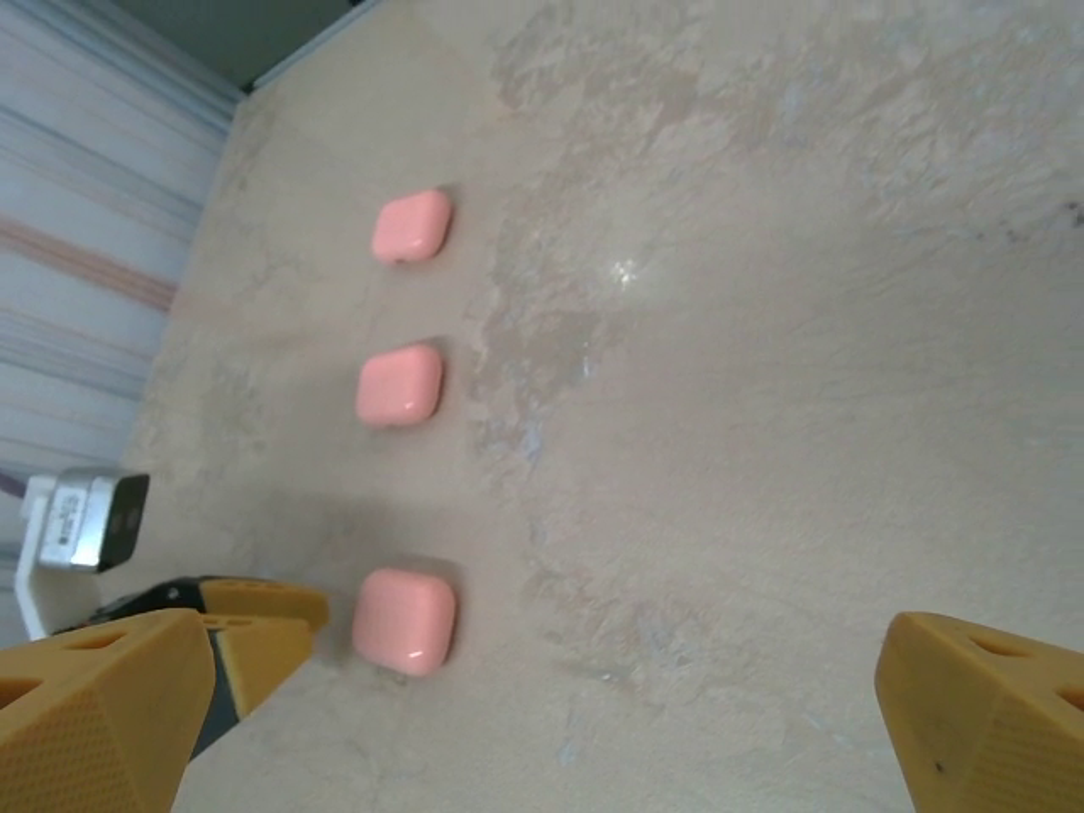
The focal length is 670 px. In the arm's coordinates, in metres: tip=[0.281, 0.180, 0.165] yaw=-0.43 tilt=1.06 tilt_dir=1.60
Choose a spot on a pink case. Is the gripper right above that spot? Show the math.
Pink case: pixel (412, 224)
Going straight down, the gripper lands at: (855, 677)
Error right in the image ≈ -0.202 m
Error up in the image ≈ 0.257 m
Image right, in the arm's axes = (cos(yaw), sin(yaw)) = (cos(-0.43), sin(-0.43)) = (0.909, -0.417)
Image up, in the arm's axes = (-sin(yaw), cos(yaw)) = (0.417, 0.909)
Move = error right × image right + error up × image up = -0.202 × (0.909, -0.417) + 0.257 × (0.417, 0.909) = (-0.076, 0.318) m
Target = tip + move = (0.281, 0.180) + (-0.076, 0.318) = (0.205, 0.498) m
Length of the move = √((-0.076)² + 0.318²) = 0.327 m
Lined up (within 0.02 m)? 0.327 ≥ 0.02, so no
